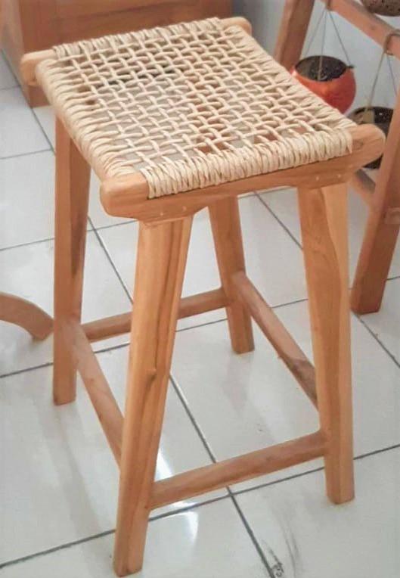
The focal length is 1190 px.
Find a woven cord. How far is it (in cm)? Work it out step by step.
Pixel: (188, 107)
Endpoints: (41, 84), (349, 134)
Size in the image = sqrt((349 - 41)^2 + (134 - 84)^2) = 312 px
Physical size: about 41.8 cm
Distance = focal length * physical size / size in the image = 1190 * 41.8 / 312 = 159.4 cm
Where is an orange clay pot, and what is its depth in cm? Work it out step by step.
Pixel: (328, 81)
Endpoints: (299, 62), (353, 97)
Size in the image = sqrt((353 - 299)^2 + (97 - 62)^2) = 64 px
Physical size: about 12.3 cm
Distance = focal length * physical size / size in the image = 1190 * 12.3 / 64 = 228.7 cm
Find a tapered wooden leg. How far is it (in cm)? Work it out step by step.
Pixel: (147, 380)
Endpoints: (126, 573), (165, 222)
Size in the image = sqrt((165 - 126)^2 + (573 - 222)^2) = 353 px
Physical size: about 46.7 cm
Distance = focal length * physical size / size in the image = 1190 * 46.7 / 353 = 157.4 cm
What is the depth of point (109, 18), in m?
2.937
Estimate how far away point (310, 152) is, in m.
1.500
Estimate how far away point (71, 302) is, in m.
1.906
